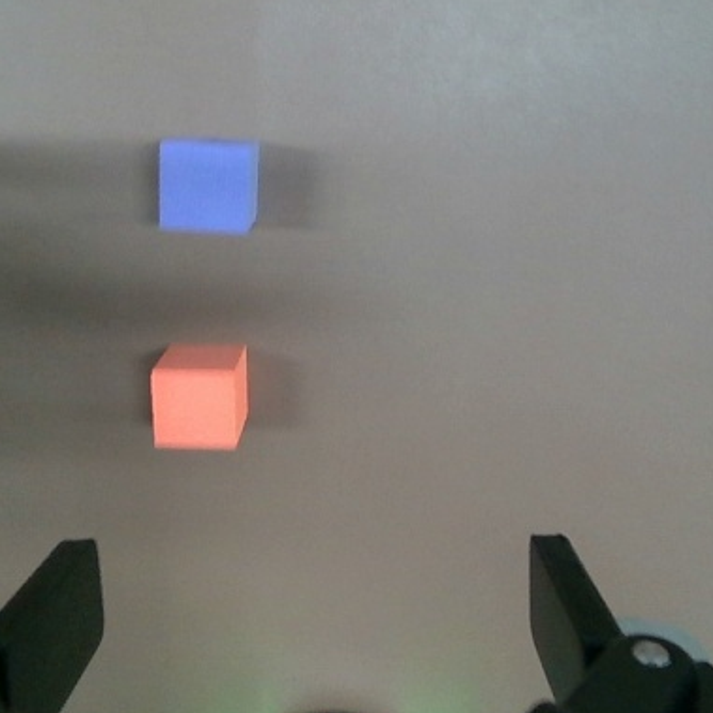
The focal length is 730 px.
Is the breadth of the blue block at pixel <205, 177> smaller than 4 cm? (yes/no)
no
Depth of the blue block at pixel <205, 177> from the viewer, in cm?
Looks like 50.0 cm.
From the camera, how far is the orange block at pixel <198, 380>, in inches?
It's about 21.1 in away.
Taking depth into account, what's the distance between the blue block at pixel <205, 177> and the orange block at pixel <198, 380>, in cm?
Roughly 15.0 cm.
